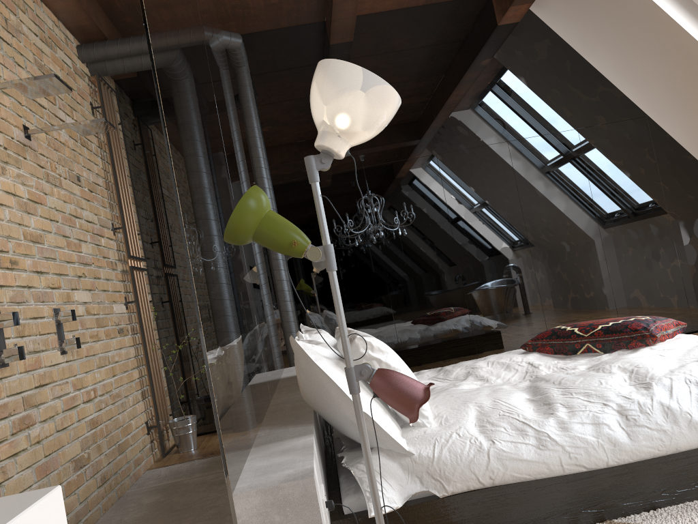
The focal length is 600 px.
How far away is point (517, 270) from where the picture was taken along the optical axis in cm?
537

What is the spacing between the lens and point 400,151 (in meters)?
5.38

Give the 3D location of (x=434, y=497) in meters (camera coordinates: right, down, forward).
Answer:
(0.29, 0.80, 2.05)

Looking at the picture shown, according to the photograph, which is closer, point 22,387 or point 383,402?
point 383,402

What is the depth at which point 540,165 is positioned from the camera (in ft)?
17.9

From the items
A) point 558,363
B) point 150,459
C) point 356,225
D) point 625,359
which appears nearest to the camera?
point 625,359

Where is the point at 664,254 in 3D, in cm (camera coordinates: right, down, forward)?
(286, -6, 546)

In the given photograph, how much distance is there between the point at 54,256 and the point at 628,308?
15.2ft

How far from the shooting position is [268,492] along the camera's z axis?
1.51 m

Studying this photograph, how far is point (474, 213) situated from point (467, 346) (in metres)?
1.18

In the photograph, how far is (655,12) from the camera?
178 inches

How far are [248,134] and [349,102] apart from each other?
362 centimetres

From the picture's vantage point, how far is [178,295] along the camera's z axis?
5182 millimetres

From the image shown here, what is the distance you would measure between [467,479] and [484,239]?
357 centimetres

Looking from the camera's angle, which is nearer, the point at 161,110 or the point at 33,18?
the point at 161,110

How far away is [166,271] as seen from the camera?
17.0 feet

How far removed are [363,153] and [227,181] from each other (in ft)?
8.88

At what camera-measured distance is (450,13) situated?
5.49 m

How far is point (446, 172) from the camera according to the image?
17.7 feet

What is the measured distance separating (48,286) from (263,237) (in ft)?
6.63

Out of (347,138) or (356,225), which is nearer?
(347,138)

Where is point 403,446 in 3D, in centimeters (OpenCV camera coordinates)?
(19, 63, 205)

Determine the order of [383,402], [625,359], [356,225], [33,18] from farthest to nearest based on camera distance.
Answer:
[356,225], [33,18], [625,359], [383,402]
